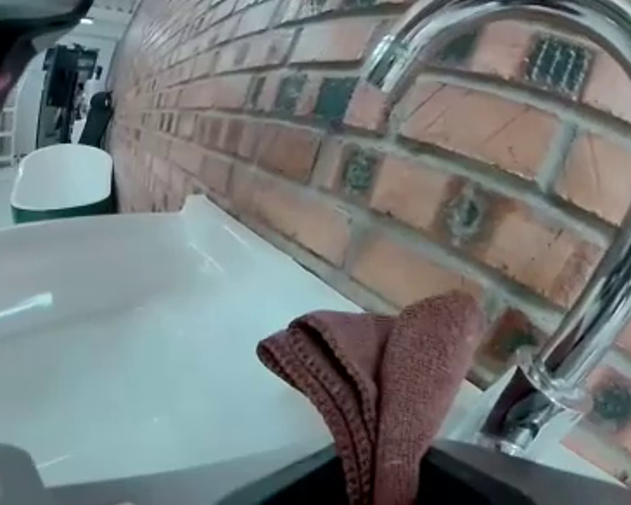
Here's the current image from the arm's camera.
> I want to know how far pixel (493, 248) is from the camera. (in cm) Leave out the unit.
14.9
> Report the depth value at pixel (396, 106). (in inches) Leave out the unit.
7.9
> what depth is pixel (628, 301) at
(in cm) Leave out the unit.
5.0
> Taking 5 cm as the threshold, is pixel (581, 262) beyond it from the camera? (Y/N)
Y.
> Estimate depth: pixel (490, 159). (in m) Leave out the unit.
0.150
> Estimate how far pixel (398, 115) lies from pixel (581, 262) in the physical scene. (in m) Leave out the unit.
0.174
